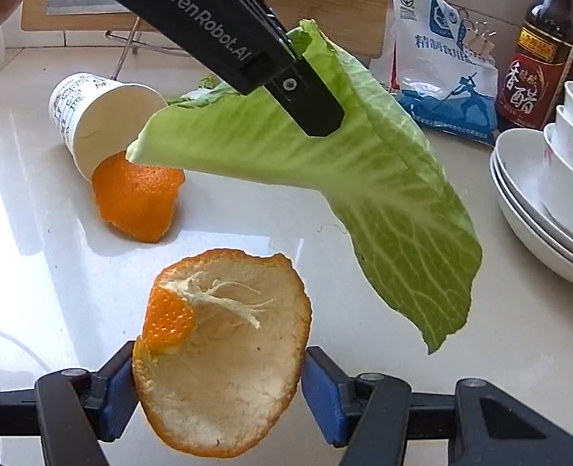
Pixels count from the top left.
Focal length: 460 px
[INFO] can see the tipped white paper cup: true
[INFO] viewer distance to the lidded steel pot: not found
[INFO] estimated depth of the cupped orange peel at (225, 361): 4.9 inches
